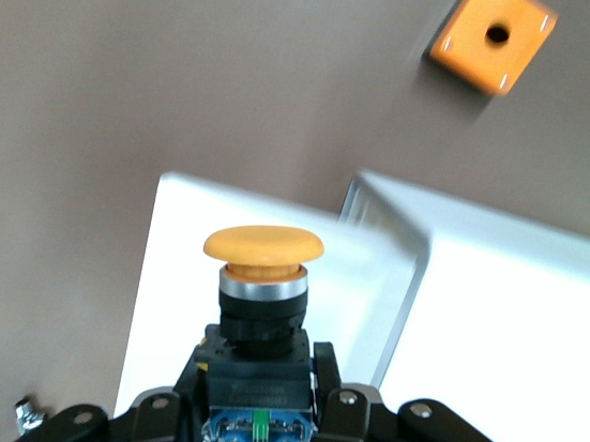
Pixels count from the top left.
Find a yellow-orange mushroom-capped push button and give the pixel. (Use 'not visible' if it's out of view.)
(262, 245)
Compute the depth of the point at (545, 153) in camera coordinates.
About 45.6 centimeters from the camera.
Which object, the point at (337, 329) or the point at (55, 349), has more distance to the camera?
The point at (55, 349) is the more distant one.
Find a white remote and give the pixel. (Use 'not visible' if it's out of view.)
not visible
